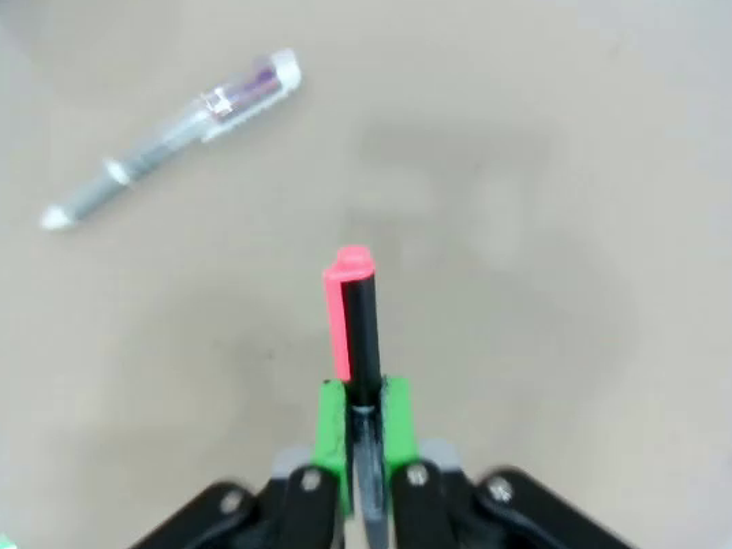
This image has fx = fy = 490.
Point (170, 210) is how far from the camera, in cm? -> 21.1 cm
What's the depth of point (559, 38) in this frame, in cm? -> 18.6 cm
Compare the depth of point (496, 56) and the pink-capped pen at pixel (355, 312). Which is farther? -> Point (496, 56)
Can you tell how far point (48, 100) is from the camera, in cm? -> 20.0 cm
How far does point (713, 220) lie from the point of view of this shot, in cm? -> 20.0 cm
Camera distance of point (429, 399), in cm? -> 22.5 cm
